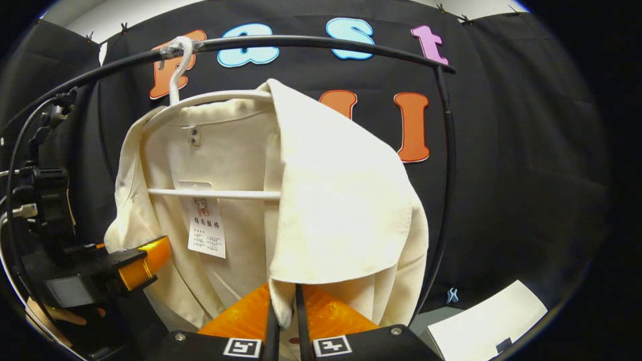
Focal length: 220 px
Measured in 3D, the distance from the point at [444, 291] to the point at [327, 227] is 158.1 cm.
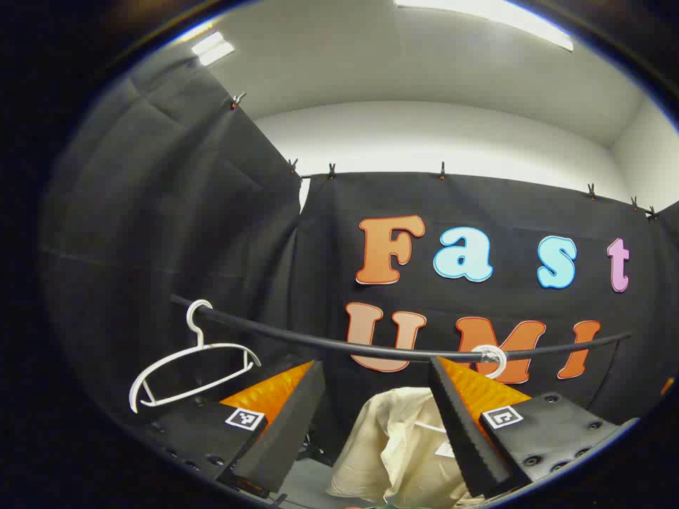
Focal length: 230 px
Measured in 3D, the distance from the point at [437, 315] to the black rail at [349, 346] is 59.3 cm.
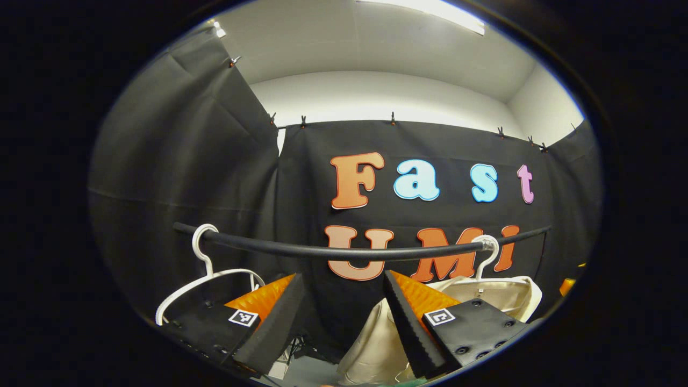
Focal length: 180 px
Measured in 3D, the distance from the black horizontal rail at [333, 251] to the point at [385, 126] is 97.8 cm.
